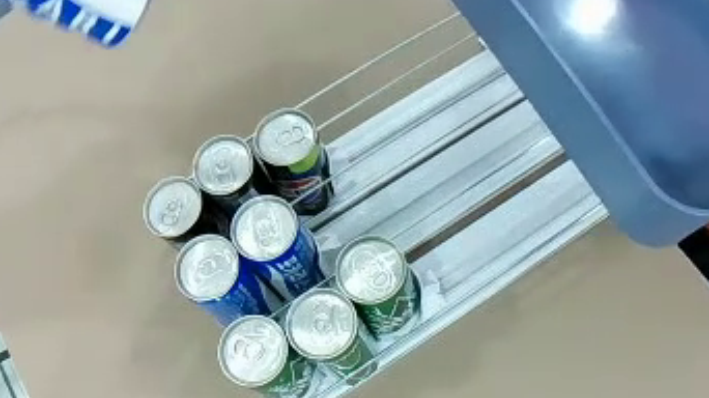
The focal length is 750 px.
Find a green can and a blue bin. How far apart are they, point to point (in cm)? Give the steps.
Green can: pixel (258, 355), depth ~ 51.0 cm
Blue bin: pixel (662, 21), depth ~ 53.0 cm
Offset in the image plane ~ 38.2 cm
Depth offset = 53.0 - 51.0 = 2.0 cm
Straight-line distance = sqrt(offset in the image plane**2 + depth offset**2) = sqrt(38.2**2 + 2.0**2) = 38.3 cm
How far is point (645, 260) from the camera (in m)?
0.675
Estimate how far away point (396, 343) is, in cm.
64.9
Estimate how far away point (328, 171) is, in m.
0.650
